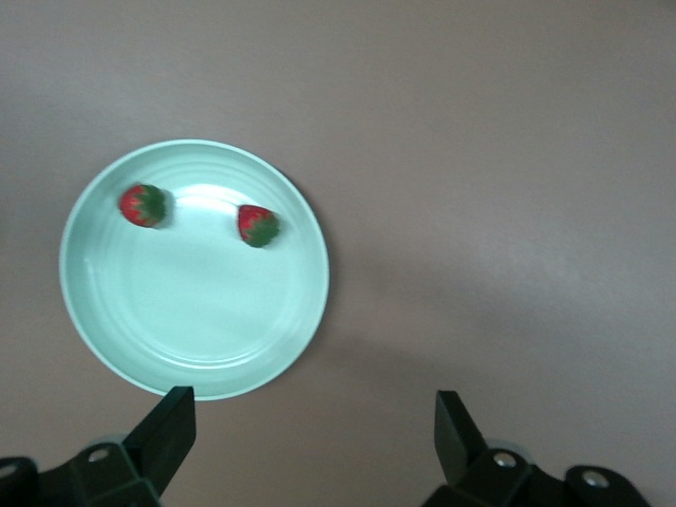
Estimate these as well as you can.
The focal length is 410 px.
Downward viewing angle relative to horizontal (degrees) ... 83
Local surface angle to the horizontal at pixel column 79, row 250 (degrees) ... 49
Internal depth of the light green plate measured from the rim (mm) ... 23
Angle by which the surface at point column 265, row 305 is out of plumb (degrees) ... 86
